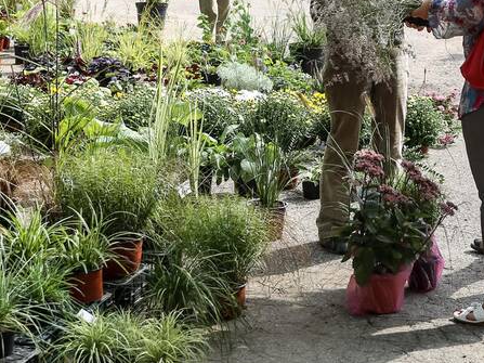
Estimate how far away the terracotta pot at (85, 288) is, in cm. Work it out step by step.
Edge pixels: (87, 271), (87, 304)
Actual size ≈ 13.0 cm
Size in pixels = 304 - 271 = 33 px
Focal length ≈ 1220 px
Depth = focal length * actual size / size in pixels = 1220 * 13.0 / 33 = 480.6 cm
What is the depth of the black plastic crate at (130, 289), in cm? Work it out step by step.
Edge pixels: (105, 295), (150, 271)
Actual size ≈ 20.5 cm
Size in pixels = sqrt((150 - 105)^2 + (295 - 271)^2) = 51 px
Depth = focal length * actual size / size in pixels = 1220 * 20.5 / 51 = 490.4 cm
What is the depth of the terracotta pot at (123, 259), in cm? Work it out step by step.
Edge pixels: (123, 239), (123, 279)
Actual size ≈ 16.6 cm
Size in pixels = 279 - 239 = 40 px
Depth = focal length * actual size / size in pixels = 1220 * 16.6 / 40 = 506.3 cm
